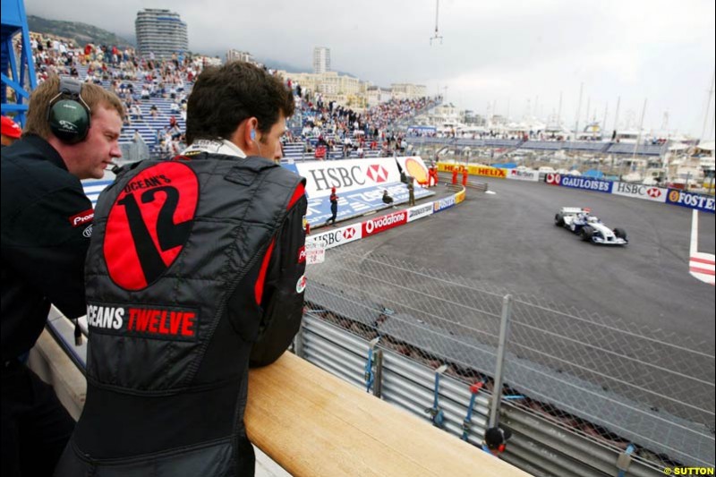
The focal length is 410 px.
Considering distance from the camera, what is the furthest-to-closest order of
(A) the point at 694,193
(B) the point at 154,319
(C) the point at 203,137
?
(A) the point at 694,193
(C) the point at 203,137
(B) the point at 154,319

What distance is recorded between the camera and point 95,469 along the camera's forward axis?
1013mm

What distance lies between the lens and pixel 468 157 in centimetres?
4100

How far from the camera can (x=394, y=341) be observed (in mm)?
4332

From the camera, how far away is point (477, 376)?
3.88 meters

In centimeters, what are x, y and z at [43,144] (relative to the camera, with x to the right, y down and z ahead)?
(-114, -34, 149)

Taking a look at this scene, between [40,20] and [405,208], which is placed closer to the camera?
[40,20]

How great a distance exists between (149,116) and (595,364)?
18022 mm

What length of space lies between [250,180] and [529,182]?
36.3 m

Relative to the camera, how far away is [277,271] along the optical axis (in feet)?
3.76

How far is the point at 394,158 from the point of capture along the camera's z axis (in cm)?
2134

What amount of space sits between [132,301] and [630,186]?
33.0 meters

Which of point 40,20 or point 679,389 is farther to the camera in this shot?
point 40,20

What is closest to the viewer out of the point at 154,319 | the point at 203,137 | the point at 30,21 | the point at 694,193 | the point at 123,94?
the point at 154,319

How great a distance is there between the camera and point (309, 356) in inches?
185

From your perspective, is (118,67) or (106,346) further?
(118,67)

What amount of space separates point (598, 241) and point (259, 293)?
53.0 ft

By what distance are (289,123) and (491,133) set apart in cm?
3522

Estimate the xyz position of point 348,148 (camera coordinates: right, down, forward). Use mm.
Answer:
(-555, -5337, 24250)

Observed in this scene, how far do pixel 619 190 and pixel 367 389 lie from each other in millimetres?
30739

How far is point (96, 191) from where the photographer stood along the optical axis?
1120 centimetres

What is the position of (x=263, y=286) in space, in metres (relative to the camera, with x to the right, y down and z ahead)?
(-0.26, 0.13, 1.14)

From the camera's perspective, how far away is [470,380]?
3.66m
